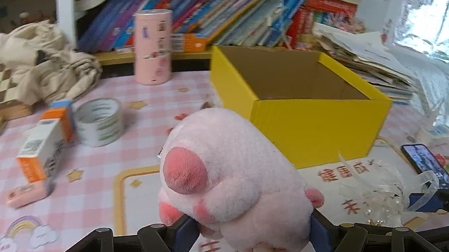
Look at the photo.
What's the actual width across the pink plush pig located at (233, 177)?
In reality, the pink plush pig located at (233, 177) is 8.3 cm wide.
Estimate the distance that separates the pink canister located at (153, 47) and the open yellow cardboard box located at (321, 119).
The open yellow cardboard box located at (321, 119) lies at a distance from the pink canister located at (153, 47) of about 37.4 cm.
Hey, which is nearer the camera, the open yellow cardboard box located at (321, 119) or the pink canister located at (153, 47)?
Comparing how far the open yellow cardboard box located at (321, 119) and the pink canister located at (153, 47) are from the camera, the nearer is the open yellow cardboard box.
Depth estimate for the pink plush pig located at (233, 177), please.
The camera sees the pink plush pig located at (233, 177) at a depth of 11.6 cm.
